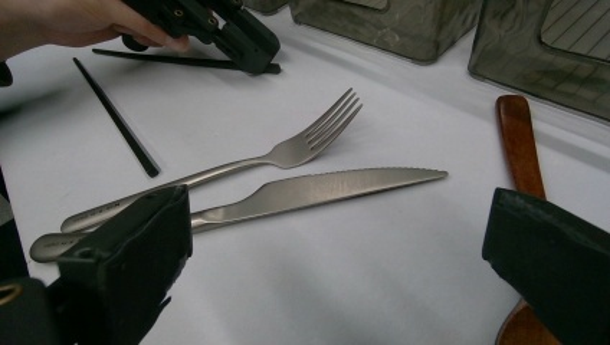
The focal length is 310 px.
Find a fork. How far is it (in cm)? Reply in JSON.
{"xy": [299, 148], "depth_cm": 19.0}
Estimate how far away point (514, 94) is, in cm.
18.6
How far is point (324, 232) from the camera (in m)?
0.16
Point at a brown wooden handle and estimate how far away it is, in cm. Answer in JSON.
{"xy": [511, 105], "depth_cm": 17.3}
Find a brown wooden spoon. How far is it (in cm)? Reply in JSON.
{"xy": [524, 331], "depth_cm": 11.2}
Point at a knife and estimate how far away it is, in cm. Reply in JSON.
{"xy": [308, 190], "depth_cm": 16.9}
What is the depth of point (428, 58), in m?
0.22
